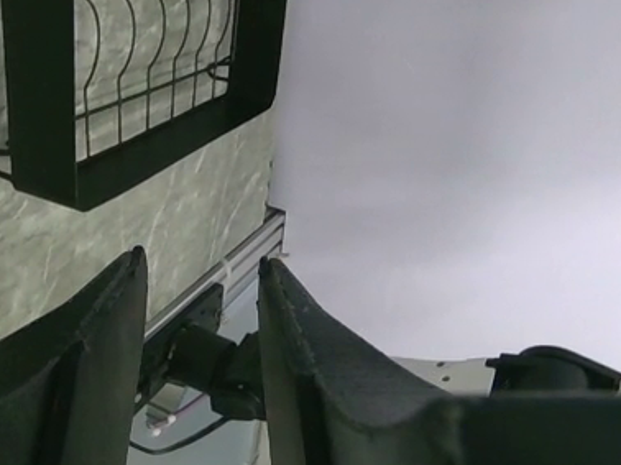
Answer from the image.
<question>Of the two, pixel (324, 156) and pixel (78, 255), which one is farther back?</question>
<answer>pixel (324, 156)</answer>
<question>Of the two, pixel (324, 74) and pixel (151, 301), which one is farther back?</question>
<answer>pixel (324, 74)</answer>
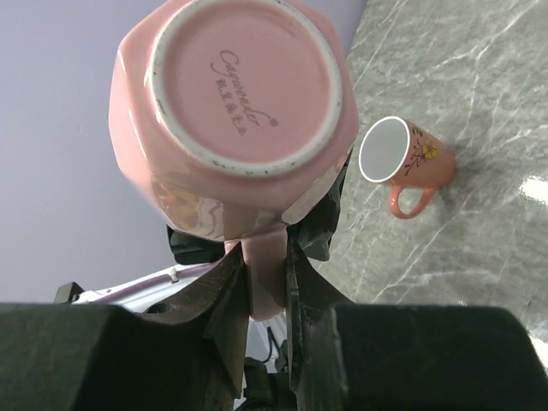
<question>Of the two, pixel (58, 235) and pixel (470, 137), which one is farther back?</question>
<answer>pixel (58, 235)</answer>
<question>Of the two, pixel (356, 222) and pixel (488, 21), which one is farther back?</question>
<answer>pixel (356, 222)</answer>
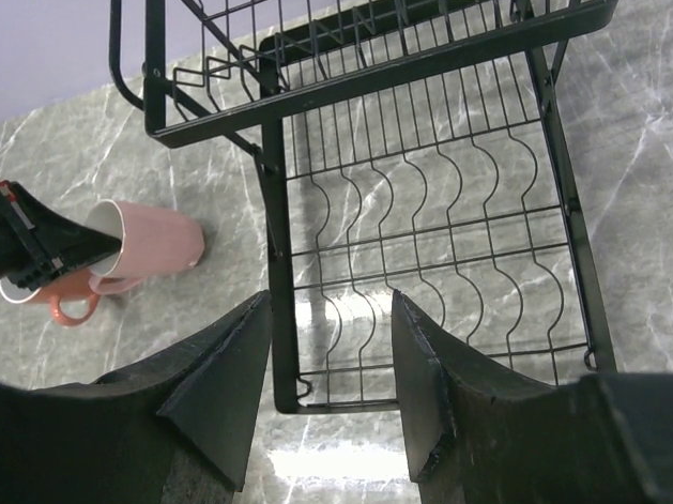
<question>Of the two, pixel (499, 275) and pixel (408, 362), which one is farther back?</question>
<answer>pixel (499, 275)</answer>
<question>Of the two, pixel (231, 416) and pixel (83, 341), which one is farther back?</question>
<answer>pixel (83, 341)</answer>
